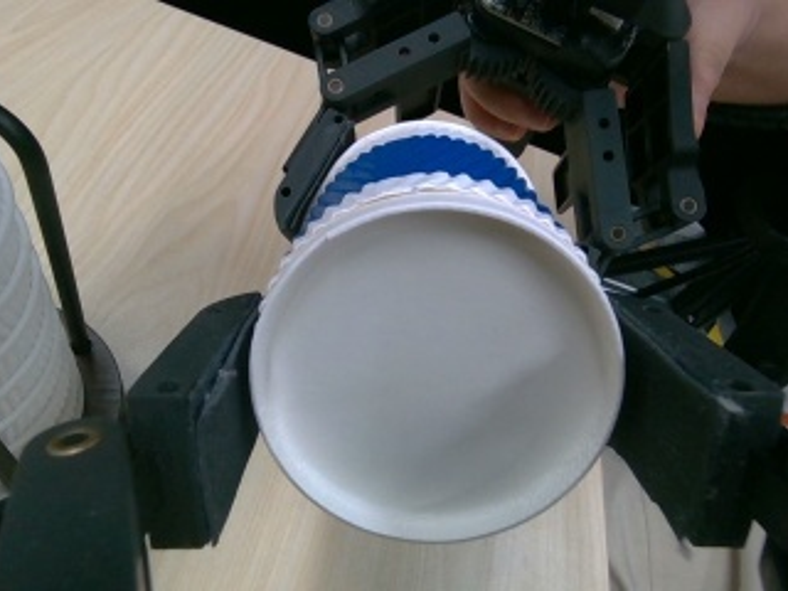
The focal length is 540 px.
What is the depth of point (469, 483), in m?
0.09
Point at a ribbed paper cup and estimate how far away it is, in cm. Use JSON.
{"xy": [437, 358], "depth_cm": 8.5}
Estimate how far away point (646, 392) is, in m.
0.08
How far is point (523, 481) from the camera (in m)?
0.09
